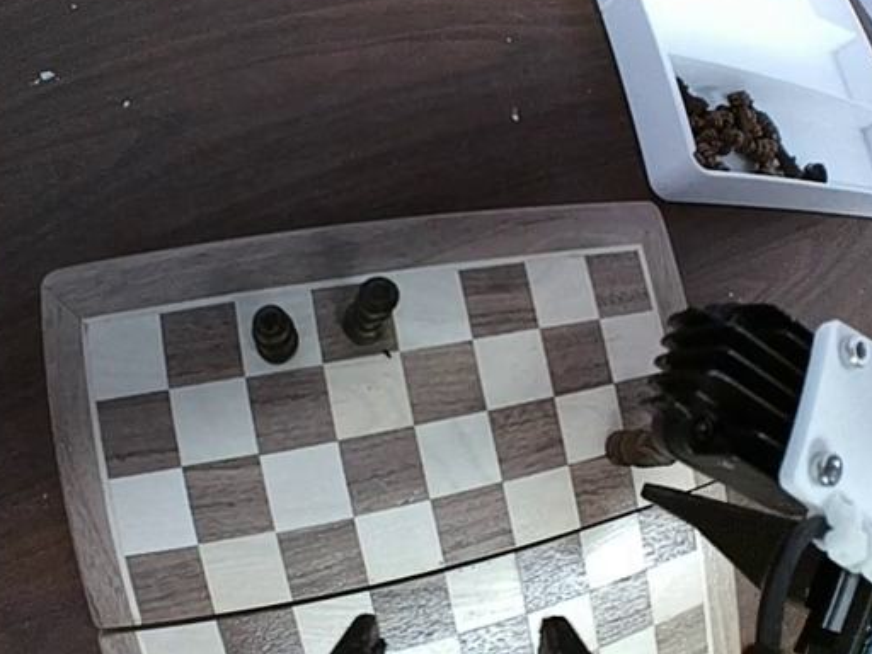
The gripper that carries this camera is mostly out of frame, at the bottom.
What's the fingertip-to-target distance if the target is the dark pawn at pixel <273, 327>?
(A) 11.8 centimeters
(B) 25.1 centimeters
(A)

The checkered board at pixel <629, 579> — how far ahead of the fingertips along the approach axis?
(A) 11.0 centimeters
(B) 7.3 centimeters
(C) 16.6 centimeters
(A)

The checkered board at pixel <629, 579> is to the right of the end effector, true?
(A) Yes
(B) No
(A)

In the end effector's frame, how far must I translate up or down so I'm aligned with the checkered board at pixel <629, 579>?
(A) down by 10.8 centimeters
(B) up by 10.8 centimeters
(A)

